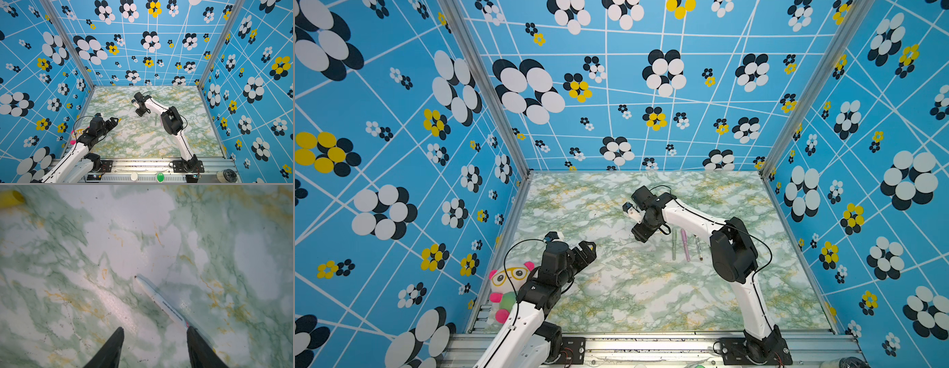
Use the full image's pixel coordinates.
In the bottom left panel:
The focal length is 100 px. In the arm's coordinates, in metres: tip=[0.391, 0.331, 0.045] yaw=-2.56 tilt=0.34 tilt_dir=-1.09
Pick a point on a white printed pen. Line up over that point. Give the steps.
White printed pen: pixel (160, 302)
Where the gripper would land: (151, 315)
Gap right in the picture: about 0.010 m
Gap up in the picture: about 0.016 m
Picture right, in the arm's axes = (cos(yaw), sin(yaw)) = (cos(-2.56), sin(-2.56)) = (-0.836, -0.549)
Picture up, in the arm's axes = (-sin(yaw), cos(yaw)) = (0.549, -0.836)
Move = gap right * picture right + gap up * picture up = 0.010 * (-0.836, -0.549) + 0.016 * (0.549, -0.836) = (0.000, -0.019) m
Goal = tip + move = (0.391, 0.331) + (0.000, -0.019) = (0.391, 0.312) m
Distance to move = sqrt(0.000^2 + (-0.019)^2) = 0.019 m
Lined up to begin with (within 0.02 m)? 0.019 < 0.02, so yes
